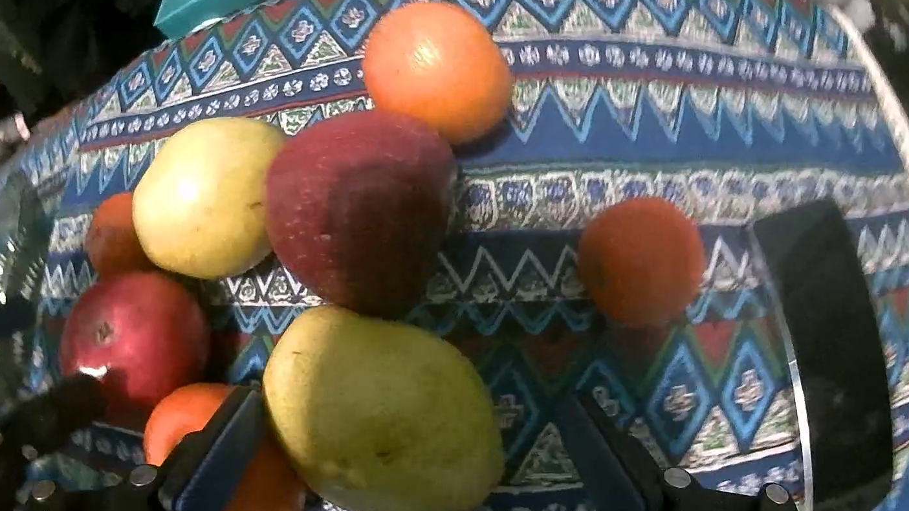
Side to side, the width of the deep red apple located at x=361, y=188 is about 0.05m.
The estimated distance from the deep red apple located at x=361, y=188 to the big orange located at x=433, y=65 is 0.06m.
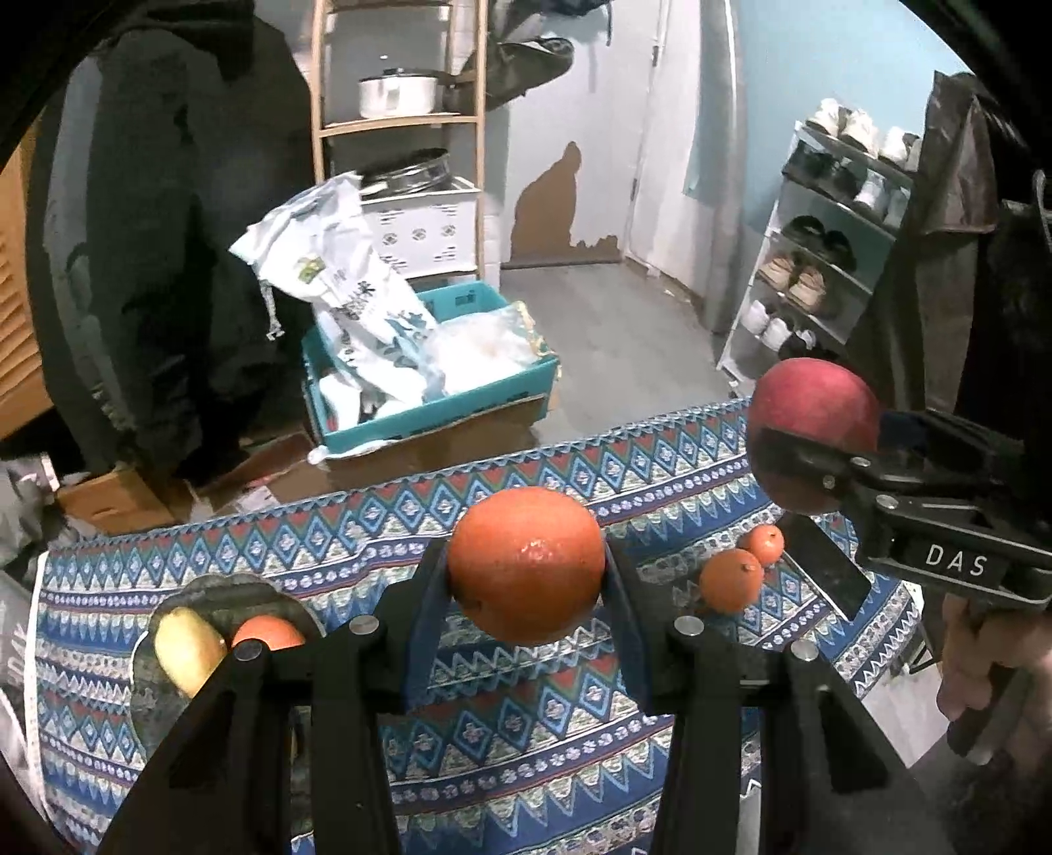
Side to side, the width of the orange fruit located at x=527, y=550 is about 0.04m.
The estimated distance from the blue patterned cloth located at x=531, y=749 to the shoe rack located at x=849, y=283 is 1.19m.
